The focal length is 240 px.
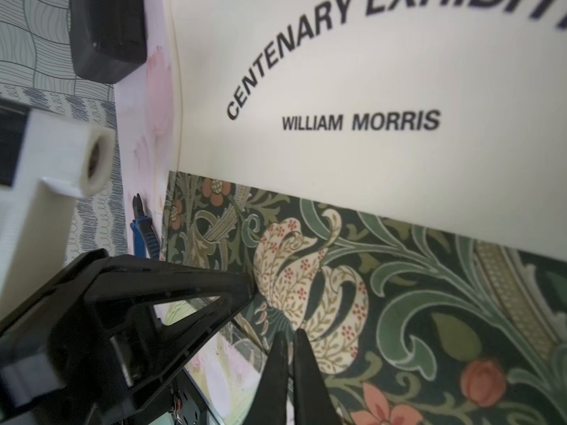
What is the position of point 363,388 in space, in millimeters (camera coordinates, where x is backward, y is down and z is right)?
(-111, 76, 37)

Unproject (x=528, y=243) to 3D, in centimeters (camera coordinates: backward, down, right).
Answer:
(-7.3, 0.9, 7.7)

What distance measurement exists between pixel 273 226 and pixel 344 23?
0.102 metres

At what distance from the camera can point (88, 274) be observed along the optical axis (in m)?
0.124

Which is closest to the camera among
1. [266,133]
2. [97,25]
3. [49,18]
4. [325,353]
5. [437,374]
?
[437,374]

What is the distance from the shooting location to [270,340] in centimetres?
15.4

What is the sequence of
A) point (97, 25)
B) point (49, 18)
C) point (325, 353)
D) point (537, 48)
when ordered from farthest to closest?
point (49, 18) > point (97, 25) > point (325, 353) > point (537, 48)

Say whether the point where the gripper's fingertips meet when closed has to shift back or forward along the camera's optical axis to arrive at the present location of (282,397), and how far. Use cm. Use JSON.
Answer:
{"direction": "back", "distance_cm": 3.2}

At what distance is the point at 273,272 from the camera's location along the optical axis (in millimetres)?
150

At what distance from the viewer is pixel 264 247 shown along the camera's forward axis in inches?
6.11

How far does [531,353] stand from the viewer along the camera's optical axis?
74 mm

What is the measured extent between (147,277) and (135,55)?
1.096 ft

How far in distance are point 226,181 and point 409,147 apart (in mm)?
128

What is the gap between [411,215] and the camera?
0.095m

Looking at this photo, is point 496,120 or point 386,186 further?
point 386,186

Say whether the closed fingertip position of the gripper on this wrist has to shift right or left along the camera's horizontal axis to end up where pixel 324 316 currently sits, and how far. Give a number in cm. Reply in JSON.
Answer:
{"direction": "right", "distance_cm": 2.0}

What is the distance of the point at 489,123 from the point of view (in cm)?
7.5

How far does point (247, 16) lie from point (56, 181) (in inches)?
5.04

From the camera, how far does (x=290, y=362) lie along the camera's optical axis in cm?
13.7

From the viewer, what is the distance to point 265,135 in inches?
5.75

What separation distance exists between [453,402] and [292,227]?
96 millimetres

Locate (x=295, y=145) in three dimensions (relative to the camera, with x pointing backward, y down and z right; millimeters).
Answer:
(-131, -35, 7)

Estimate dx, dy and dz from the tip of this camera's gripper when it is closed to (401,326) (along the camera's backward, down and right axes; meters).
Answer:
(-0.003, -0.005, 0.047)

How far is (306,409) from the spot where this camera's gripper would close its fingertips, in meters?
0.036

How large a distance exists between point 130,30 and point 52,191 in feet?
1.050

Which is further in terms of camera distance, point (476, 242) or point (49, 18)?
point (49, 18)

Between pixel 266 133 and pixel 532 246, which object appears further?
pixel 266 133
